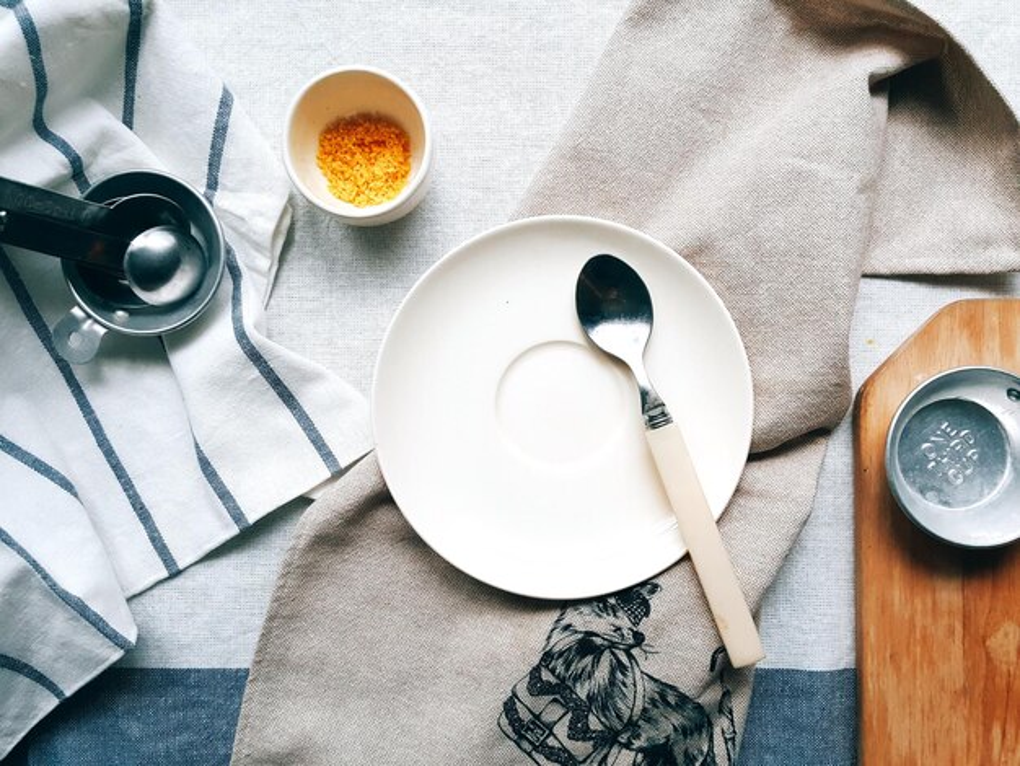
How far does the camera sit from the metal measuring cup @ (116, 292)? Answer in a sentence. Measured from the camera, the metal measuring cup @ (116, 292) is 544 millimeters away.
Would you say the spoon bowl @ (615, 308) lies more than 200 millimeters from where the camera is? Yes
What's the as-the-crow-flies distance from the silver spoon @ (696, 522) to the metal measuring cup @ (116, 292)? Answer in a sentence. distance from the silver spoon @ (696, 522) to the metal measuring cup @ (116, 292) is roughly 241 millimeters
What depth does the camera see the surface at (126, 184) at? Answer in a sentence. The surface at (126, 184) is at a depth of 542 millimeters.
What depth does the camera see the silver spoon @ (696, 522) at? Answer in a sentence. The depth at the silver spoon @ (696, 522) is 522 millimeters.
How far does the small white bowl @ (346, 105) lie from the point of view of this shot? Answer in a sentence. From where the picture was taken, the small white bowl @ (346, 105) is about 548 millimeters away.
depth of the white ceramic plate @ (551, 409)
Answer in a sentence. The white ceramic plate @ (551, 409) is at a depth of 541 millimeters.
